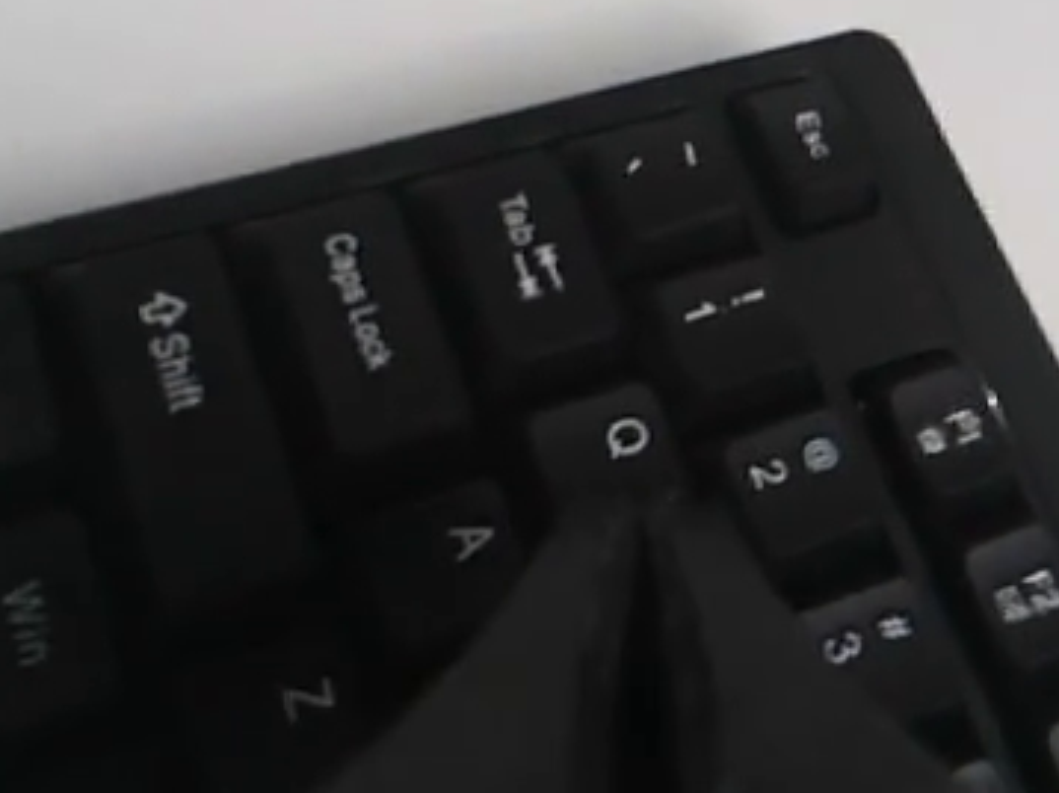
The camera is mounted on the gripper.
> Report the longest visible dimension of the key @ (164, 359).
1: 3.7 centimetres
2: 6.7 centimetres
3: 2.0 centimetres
1
